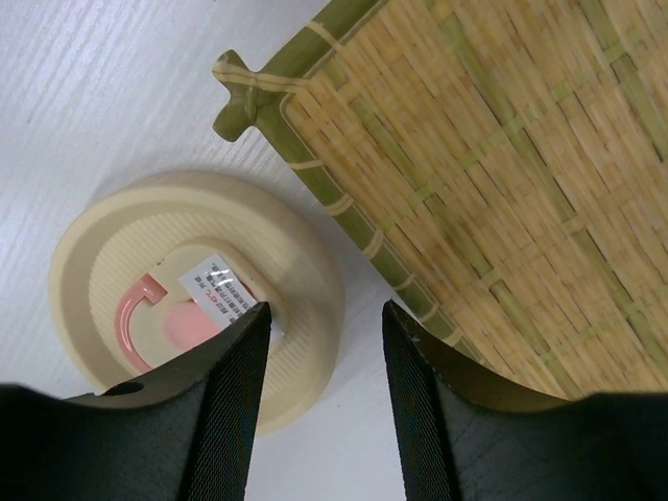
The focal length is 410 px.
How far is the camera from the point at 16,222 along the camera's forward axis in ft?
0.548

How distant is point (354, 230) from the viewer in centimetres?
13.9

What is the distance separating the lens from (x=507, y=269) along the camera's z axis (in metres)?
0.149

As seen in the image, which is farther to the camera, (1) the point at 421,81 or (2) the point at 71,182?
(2) the point at 71,182

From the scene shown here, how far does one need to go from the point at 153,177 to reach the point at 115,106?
28 millimetres

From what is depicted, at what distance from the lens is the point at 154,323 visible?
0.159 meters

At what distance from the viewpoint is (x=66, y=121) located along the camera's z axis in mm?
148

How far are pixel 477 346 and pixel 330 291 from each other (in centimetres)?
6.2

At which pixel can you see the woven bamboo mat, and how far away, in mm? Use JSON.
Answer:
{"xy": [501, 177], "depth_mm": 136}

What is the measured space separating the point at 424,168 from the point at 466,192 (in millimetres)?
17

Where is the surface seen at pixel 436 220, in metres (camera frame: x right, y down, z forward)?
(0.036, -0.012, 0.142)

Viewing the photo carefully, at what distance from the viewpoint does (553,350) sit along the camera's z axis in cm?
15.8

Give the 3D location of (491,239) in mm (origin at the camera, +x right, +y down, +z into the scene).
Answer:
(56, -5, 145)

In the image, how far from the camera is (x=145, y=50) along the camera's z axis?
136mm

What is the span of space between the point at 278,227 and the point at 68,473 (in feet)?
0.339

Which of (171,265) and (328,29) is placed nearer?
(328,29)

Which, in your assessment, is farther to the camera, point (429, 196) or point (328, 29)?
point (429, 196)

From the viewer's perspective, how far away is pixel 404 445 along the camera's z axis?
0.106 m
